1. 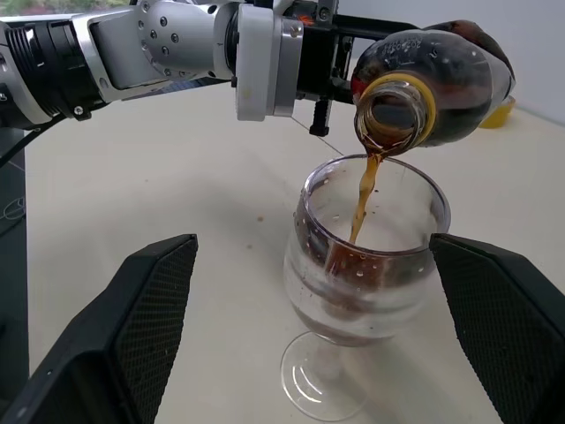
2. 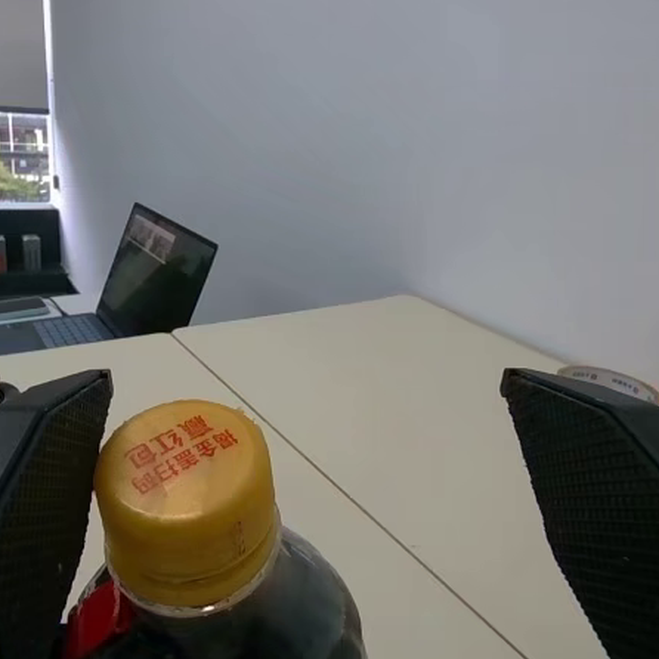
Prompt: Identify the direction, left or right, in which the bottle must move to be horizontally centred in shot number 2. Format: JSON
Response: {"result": "right"}

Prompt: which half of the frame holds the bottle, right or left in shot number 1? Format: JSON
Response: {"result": "right"}

